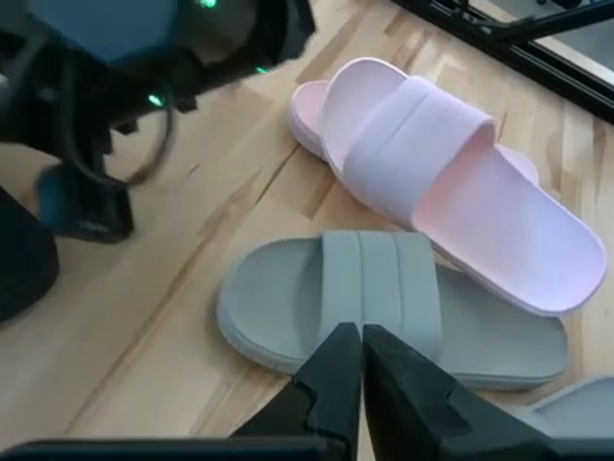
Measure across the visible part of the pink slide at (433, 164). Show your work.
Real size ≈ 30.2 cm
Endpoints: (311, 81), (601, 278)
Size in pixels = sqrt((601 - 311)^2 + (278 - 81)^2) = 351 px
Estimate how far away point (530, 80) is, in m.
0.700
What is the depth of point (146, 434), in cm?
25.9
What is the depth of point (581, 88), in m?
0.689
